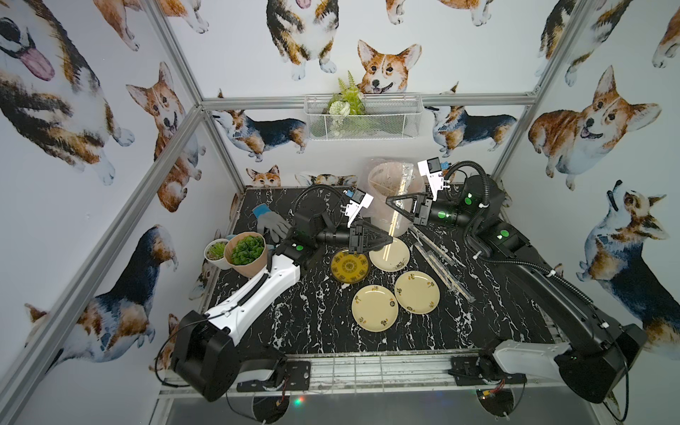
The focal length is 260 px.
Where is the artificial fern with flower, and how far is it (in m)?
(347, 112), 0.831 m
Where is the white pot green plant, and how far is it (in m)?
(214, 249), 0.901 m
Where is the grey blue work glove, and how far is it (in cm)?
(277, 227), 106.4 cm
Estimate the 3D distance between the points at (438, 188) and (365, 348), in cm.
54.4
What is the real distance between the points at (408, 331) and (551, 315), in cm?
46.0
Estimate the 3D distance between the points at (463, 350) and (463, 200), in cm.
54.6
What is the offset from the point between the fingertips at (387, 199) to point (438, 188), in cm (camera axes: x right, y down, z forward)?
10.9, -2.4, -3.7
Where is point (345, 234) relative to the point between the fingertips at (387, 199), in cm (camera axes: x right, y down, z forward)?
-9.7, 8.1, -0.4
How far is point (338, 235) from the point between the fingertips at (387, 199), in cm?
14.1
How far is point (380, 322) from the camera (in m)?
0.847
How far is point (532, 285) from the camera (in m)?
0.466
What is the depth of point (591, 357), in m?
0.402
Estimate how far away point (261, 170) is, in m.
1.220
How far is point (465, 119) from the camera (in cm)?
104.3
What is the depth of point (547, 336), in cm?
82.0
